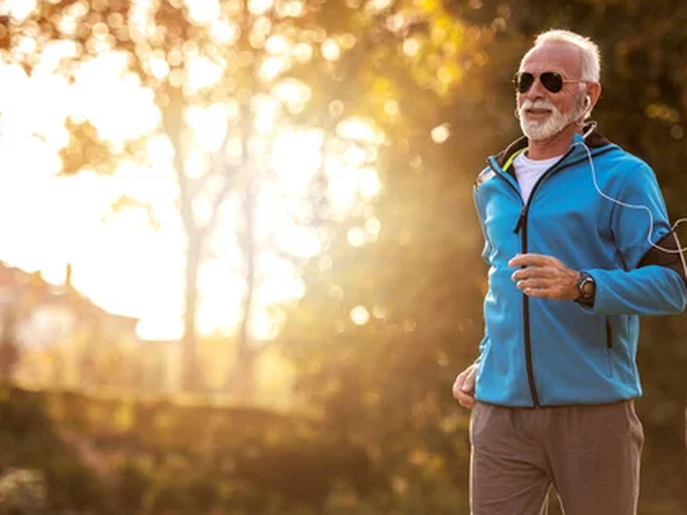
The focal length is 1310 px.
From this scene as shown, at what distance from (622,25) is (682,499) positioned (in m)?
4.50

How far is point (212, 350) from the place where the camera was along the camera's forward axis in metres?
52.9

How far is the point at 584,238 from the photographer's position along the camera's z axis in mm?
3902

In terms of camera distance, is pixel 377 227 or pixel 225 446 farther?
pixel 225 446

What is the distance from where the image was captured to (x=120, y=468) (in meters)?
13.1

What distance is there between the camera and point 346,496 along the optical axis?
13047 mm

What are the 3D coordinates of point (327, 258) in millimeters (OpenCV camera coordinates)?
(-159, 8, 12641)

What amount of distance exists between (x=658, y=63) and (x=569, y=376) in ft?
25.5

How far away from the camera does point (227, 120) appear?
27.0 meters

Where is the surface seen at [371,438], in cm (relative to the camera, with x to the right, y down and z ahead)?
(28, 180, 1296)

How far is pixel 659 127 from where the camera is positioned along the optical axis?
11.7 metres

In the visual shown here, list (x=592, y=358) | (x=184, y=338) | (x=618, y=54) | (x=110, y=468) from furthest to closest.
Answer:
(x=184, y=338) → (x=110, y=468) → (x=618, y=54) → (x=592, y=358)

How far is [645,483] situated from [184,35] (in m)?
6.19

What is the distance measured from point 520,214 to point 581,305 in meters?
0.42

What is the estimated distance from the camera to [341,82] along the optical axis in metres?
13.2

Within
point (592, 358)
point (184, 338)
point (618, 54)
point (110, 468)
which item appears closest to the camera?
point (592, 358)

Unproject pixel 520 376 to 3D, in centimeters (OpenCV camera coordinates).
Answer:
(54, 36, 396)

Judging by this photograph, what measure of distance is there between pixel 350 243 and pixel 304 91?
10.7ft

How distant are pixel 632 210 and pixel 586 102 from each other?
389 mm

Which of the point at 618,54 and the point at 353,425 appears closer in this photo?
the point at 618,54

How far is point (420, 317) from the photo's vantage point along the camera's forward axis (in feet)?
38.7

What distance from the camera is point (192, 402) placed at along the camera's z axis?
53.4 feet

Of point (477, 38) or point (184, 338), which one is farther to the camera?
point (184, 338)
